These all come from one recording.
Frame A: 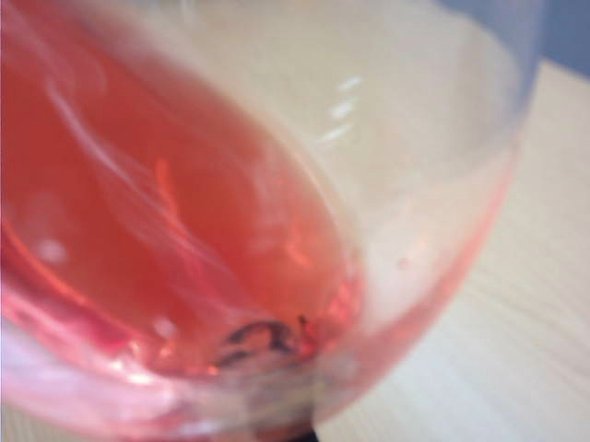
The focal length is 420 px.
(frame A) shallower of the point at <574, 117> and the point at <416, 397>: The point at <416, 397>
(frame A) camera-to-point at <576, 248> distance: 0.37 m
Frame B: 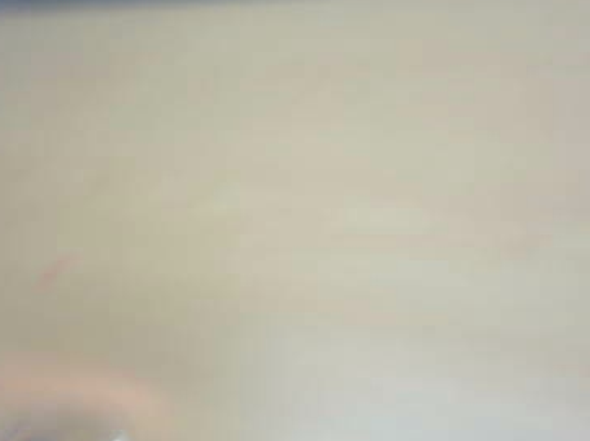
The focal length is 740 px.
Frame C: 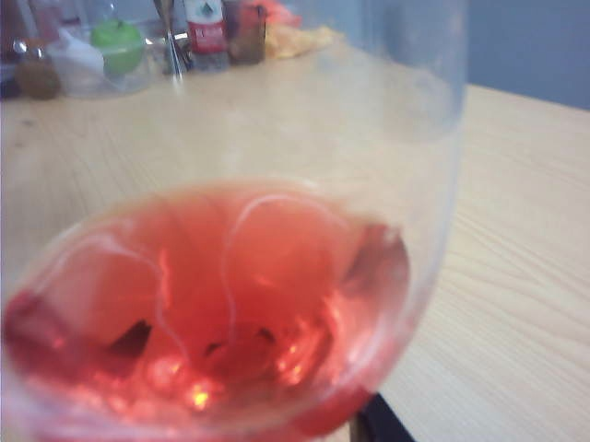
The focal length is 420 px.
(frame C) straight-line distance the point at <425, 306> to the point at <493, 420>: 0.08 m
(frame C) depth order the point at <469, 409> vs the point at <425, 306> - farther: The point at <425, 306>
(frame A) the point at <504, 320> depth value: 0.31 m
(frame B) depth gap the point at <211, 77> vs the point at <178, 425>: 0.32 m
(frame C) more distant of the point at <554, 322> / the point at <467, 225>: The point at <467, 225>
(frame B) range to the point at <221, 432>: 0.31 m
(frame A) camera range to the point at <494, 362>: 0.28 m
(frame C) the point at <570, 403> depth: 0.21 m
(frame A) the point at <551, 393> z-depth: 0.27 m
